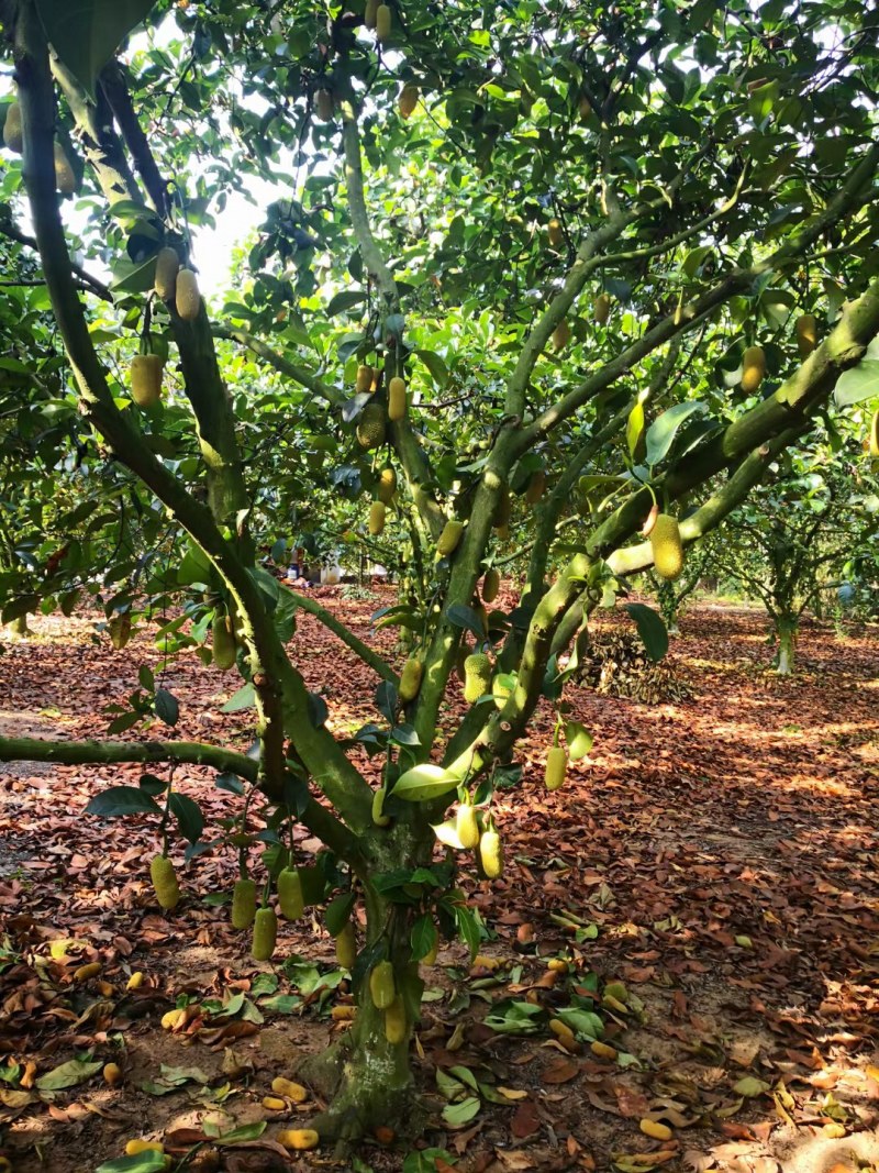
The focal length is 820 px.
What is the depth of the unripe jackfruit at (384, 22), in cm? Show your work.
Opposite edges: (384, 3), (381, 41)
Actual size ≈ 8.9 cm
Apparent size = sqrt((384 - 381)^2 + (41 - 3)^2) = 38 px
Depth = focal length * actual size / apparent size = 820 * 8.9 / 38 = 192.1 cm
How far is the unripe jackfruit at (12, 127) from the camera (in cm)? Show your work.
Opposite edges: (15, 101), (16, 153)
Actual size ≈ 7.8 cm
Apparent size = sqrt((16 - 15)^2 + (153 - 101)^2) = 52 px
Depth = focal length * actual size / apparent size = 820 * 7.8 / 52 = 123.0 cm
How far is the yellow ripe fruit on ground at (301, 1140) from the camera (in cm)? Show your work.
Opposite edges: (278, 1141), (319, 1138)
Actual size ≈ 8.9 cm
Apparent size = sqrt((319 - 278)^2 + (1141 - 1138)^2) = 41 px
Depth = focal length * actual size / apparent size = 820 * 8.9 / 41 = 178.0 cm
